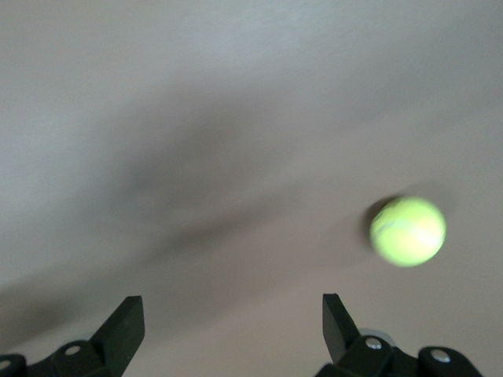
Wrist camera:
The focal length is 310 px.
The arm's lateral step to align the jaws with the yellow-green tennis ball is 163 mm right.
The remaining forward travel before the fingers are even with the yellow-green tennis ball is 132 mm.
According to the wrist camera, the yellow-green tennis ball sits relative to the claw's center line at 5 mm up.
